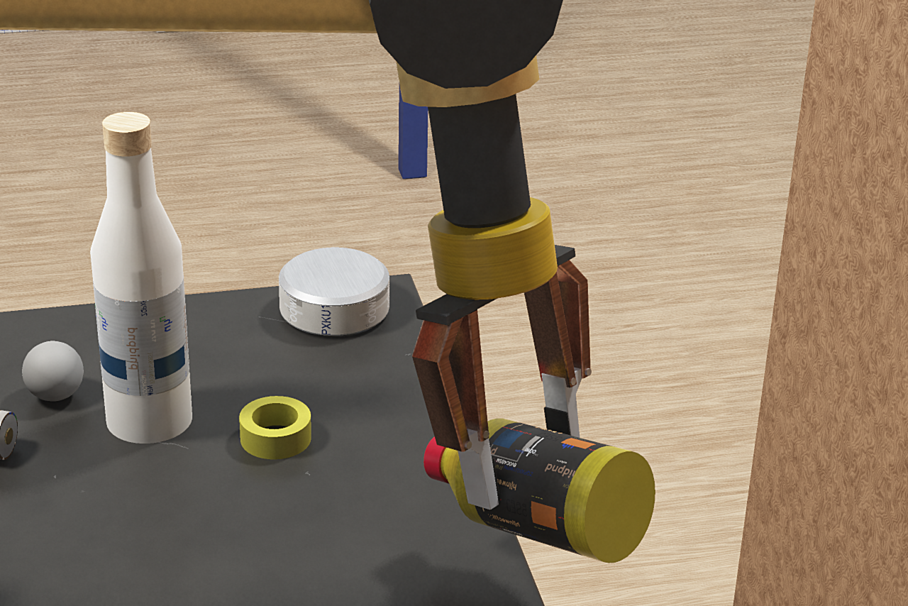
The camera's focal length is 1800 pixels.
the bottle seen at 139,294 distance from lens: 1.18 m.
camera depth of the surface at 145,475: 1.21 m.
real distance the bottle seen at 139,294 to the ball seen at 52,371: 0.12 m.
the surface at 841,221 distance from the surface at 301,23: 0.62 m.
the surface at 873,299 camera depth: 1.37 m.
